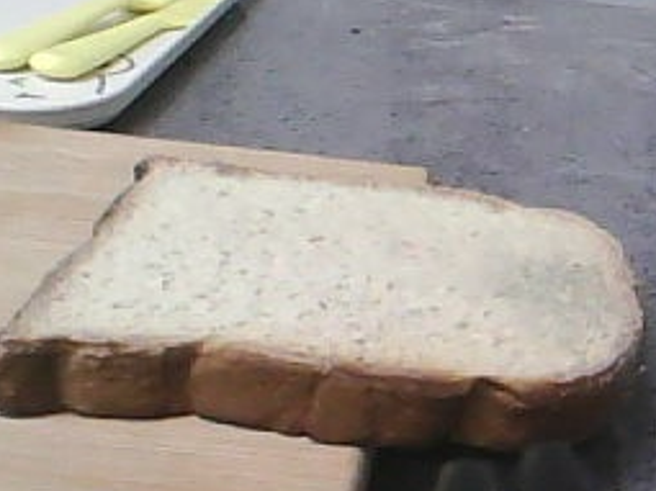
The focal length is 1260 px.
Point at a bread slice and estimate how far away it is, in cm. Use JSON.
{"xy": [335, 312], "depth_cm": 28.7}
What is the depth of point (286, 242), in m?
0.316
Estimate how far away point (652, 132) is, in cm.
53.3
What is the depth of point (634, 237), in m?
0.426
